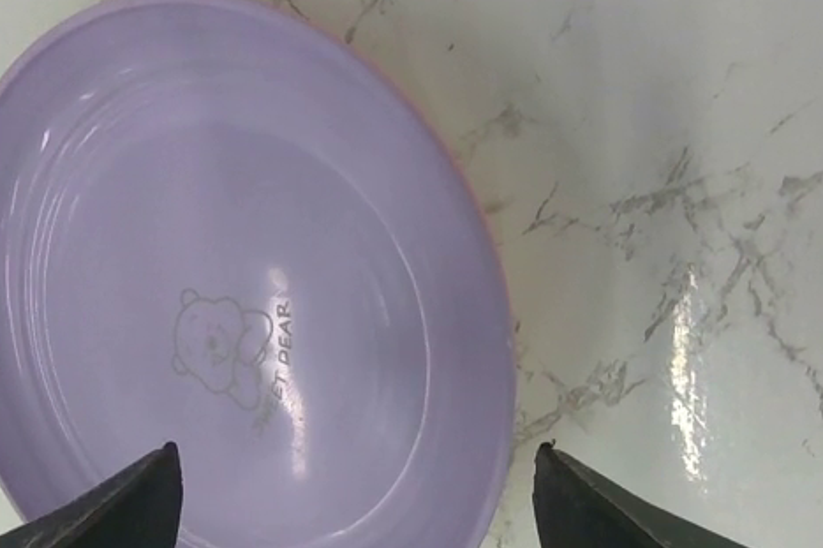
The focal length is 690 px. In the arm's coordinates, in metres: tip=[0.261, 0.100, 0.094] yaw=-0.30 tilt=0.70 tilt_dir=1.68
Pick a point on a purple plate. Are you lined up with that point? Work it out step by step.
Purple plate: pixel (217, 245)
Spot straight below the gripper: (430, 385)
Error right in the image ~ -0.075 m
Error up in the image ~ 0.042 m
Image right, in the arm's axes = (cos(yaw), sin(yaw)) = (cos(-0.30), sin(-0.30)) = (0.955, -0.296)
Image up, in the arm's axes = (-sin(yaw), cos(yaw)) = (0.296, 0.955)
Move = error right * image right + error up * image up = -0.075 * (0.955, -0.296) + 0.042 * (0.296, 0.955) = (-0.059, 0.062) m
New position = tip + move = (0.261, 0.100) + (-0.059, 0.062) = (0.202, 0.162) m
Distance to move = sqrt((-0.059)**2 + 0.062**2) = 0.086 m
Lined up (within 0.02 m)? 0.086 >= 0.02, so no
